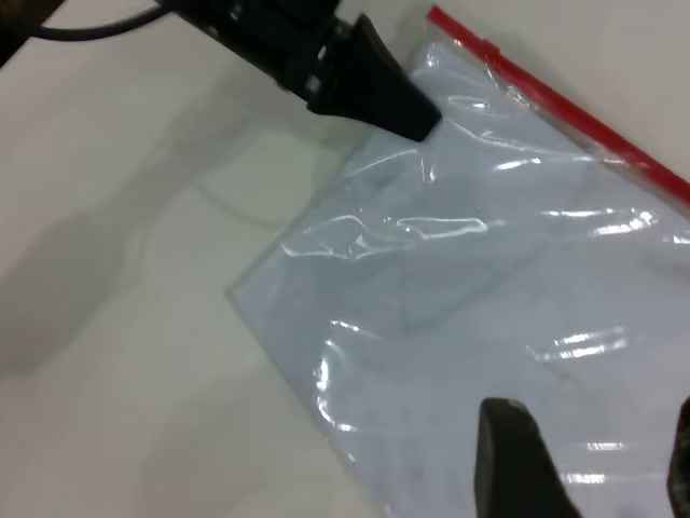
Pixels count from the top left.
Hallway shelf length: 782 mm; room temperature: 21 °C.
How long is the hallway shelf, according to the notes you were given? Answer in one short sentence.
The hallway shelf is 782 mm long.

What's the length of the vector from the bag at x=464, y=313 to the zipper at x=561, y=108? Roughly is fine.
14 centimetres

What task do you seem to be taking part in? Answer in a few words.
Handling a zip bag

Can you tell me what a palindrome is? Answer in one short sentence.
A palindrome is a word or phrase that reads the same forwards and backwards.

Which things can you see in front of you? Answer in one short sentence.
I can see a clear plastic bag with a red zip strip, a black gripper with a cable, dark fingertips at the bottom edge and a pale surface.

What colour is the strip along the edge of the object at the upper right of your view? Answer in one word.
Red

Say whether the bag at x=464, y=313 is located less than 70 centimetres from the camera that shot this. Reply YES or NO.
YES

